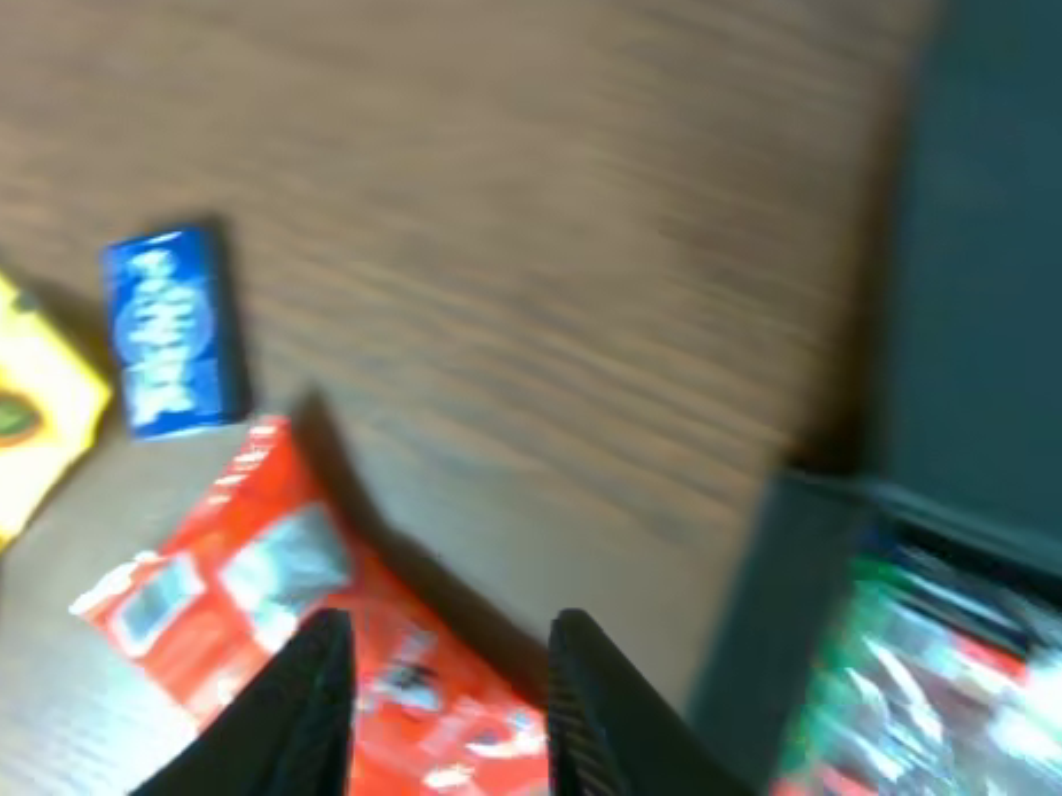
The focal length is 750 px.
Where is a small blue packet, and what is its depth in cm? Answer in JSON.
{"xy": [175, 324], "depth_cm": 28.3}
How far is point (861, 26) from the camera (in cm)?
28.3
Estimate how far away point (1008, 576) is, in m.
0.258
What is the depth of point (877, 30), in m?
0.283
